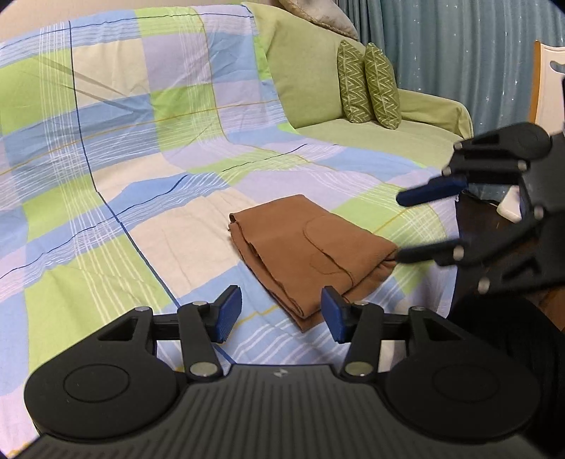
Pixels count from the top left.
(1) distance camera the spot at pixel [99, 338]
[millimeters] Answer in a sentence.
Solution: Seen from the camera, the spot at pixel [99, 338] lies at a depth of 62mm.
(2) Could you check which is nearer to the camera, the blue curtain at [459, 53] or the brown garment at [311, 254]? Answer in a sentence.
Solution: Comparing the blue curtain at [459, 53] and the brown garment at [311, 254], the smaller distance from the camera belongs to the brown garment.
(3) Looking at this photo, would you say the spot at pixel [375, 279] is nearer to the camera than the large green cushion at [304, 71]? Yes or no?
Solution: Yes
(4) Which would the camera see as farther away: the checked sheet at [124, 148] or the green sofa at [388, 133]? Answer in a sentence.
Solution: Comparing how far the checked sheet at [124, 148] and the green sofa at [388, 133] are from the camera, the farther is the green sofa.
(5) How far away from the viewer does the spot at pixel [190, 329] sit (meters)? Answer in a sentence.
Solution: The range from the camera to the spot at pixel [190, 329] is 0.081m.
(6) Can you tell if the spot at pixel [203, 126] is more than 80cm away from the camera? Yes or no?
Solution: No
